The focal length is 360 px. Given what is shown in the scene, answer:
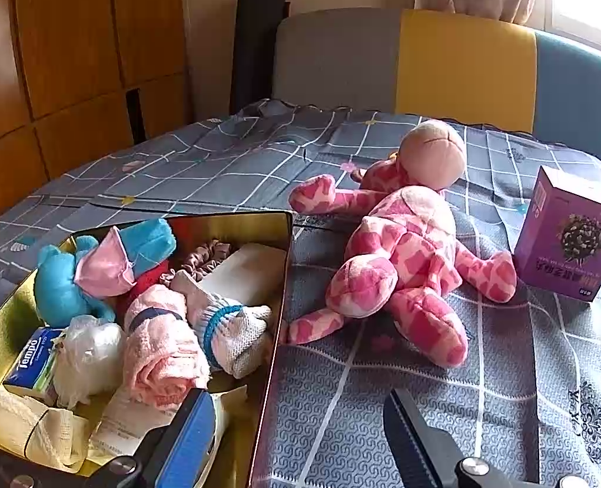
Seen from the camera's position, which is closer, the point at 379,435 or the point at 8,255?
the point at 379,435

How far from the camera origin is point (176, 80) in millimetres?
1275

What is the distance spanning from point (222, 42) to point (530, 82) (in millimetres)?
1092

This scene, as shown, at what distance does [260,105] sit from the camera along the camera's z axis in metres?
1.02

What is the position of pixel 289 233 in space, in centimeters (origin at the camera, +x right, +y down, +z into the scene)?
(-0.9, -0.9, 31.0)

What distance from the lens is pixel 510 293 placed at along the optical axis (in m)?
0.29

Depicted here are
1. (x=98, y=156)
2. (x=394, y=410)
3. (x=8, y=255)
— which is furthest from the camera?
(x=98, y=156)

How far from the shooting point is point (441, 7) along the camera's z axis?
871 mm

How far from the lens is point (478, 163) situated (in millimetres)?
616

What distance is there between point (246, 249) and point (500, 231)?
32.2cm

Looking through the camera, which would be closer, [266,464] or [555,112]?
[266,464]

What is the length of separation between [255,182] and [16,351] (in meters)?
0.40

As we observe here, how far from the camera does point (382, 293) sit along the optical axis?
211 mm

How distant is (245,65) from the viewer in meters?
1.08

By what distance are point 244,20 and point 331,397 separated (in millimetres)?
1200

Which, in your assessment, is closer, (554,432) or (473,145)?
(554,432)

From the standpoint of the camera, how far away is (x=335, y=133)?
73.6 centimetres

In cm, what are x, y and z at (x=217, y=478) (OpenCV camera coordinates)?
(-4.9, 13.4, 17.3)

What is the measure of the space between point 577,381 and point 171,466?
0.985 feet

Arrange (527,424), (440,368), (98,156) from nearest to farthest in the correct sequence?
(527,424), (440,368), (98,156)

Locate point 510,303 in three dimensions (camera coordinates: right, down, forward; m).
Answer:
(0.197, 0.049, 0.295)

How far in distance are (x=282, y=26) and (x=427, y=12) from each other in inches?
17.05

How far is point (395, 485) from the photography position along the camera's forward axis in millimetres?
166
